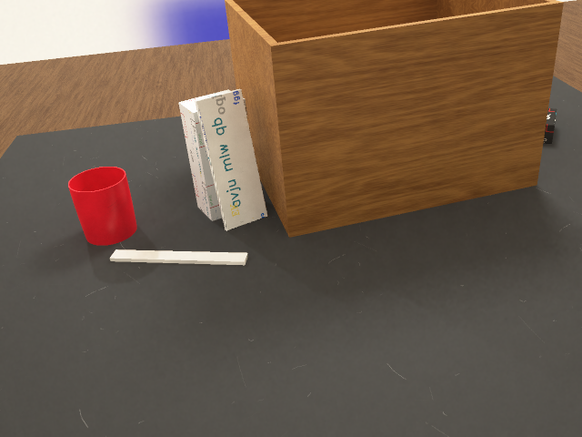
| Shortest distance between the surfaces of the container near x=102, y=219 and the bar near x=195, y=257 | 1.6 cm |
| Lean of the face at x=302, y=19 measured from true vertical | 0 deg |
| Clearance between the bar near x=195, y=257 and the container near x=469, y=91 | 4.2 cm |
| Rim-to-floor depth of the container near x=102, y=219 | 4.9 cm |
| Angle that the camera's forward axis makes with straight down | 60 deg |
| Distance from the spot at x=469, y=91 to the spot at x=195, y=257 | 26.7 cm |
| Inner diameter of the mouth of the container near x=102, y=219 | 4.8 cm |
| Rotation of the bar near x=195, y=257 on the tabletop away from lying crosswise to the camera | 9 deg |
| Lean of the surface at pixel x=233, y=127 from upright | 11 deg |
